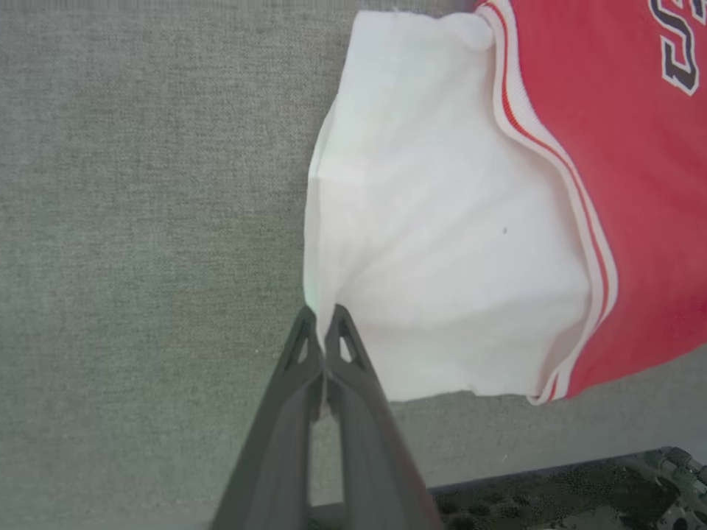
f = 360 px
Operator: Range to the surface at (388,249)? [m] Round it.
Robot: Close to 0.13 m.
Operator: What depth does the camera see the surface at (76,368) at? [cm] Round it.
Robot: 12 cm from the camera.
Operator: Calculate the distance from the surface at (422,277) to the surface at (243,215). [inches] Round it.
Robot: It comes to 3 in.
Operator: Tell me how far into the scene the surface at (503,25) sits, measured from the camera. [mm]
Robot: Close to 133 mm.
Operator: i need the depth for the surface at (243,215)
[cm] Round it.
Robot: Looks like 13 cm.
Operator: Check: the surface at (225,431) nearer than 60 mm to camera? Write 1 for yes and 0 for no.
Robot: 0
